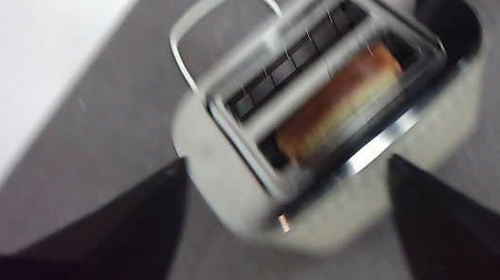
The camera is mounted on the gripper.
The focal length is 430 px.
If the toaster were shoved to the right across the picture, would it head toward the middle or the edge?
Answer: The edge.
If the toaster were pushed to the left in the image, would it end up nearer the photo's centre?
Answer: Yes.
